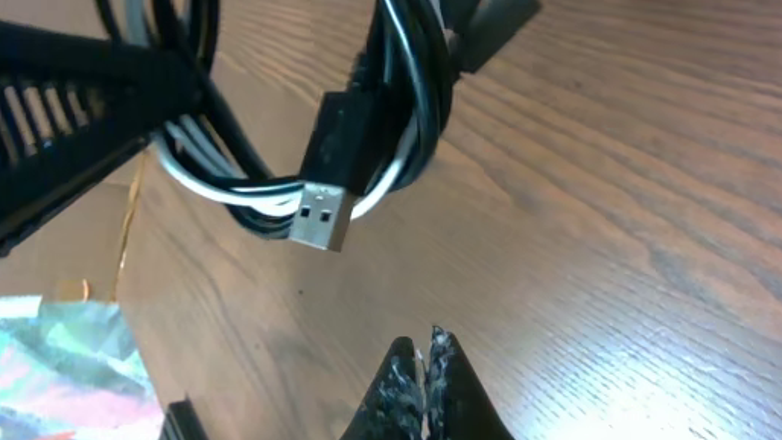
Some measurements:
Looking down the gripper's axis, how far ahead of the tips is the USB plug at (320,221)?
about 2.0 cm
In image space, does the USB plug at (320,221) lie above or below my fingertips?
above
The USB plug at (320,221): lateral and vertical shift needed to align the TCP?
1.9 cm to the left; 2.6 cm up
